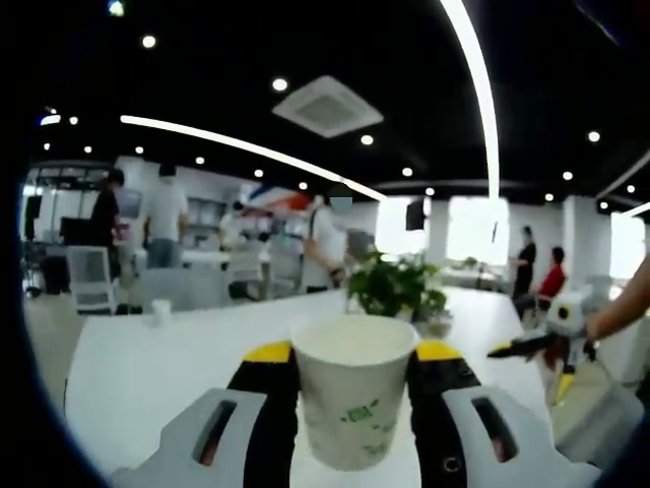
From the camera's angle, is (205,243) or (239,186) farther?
(239,186)

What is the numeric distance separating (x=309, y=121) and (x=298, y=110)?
245mm

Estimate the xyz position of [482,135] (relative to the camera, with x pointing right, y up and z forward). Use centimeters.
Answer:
(210.3, 176.8, 251.6)

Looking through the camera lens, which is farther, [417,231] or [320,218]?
[417,231]

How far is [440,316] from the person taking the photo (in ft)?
2.505

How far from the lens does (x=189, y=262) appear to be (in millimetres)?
2061

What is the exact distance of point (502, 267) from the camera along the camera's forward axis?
172.26 inches

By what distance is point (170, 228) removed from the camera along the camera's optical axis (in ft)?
5.214

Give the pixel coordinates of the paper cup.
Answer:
(354, 401)

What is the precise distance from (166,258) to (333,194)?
5.700ft

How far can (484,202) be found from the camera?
471.3 cm

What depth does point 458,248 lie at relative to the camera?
5.108 meters

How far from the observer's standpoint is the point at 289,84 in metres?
1.898

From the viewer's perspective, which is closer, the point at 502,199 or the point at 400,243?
the point at 502,199

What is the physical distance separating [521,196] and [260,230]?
6.720m

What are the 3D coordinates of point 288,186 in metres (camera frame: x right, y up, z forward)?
(-1.671, 1.822, 5.879)

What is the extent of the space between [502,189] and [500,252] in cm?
164.8

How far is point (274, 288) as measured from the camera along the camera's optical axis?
6.166 feet
